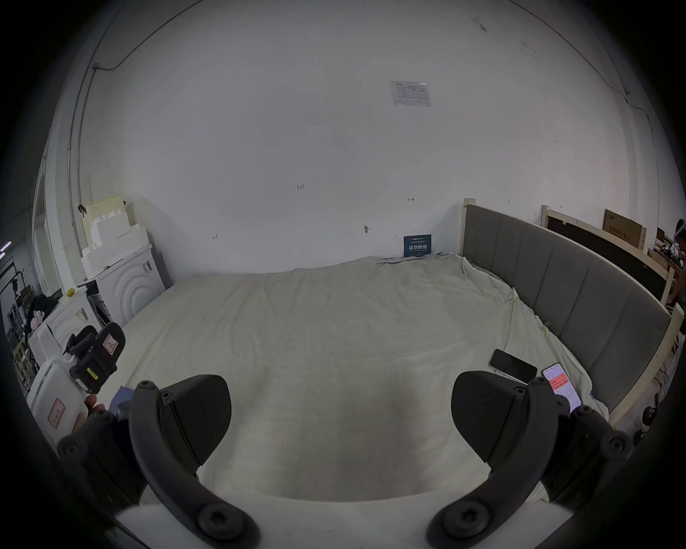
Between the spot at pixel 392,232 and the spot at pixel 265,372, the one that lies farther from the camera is the spot at pixel 392,232.
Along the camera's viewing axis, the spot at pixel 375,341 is 58.5 cm out.
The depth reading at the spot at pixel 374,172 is 100.9 cm.
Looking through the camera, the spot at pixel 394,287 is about 85.0 cm away.
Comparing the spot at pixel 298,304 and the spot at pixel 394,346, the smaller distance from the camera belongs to the spot at pixel 394,346.
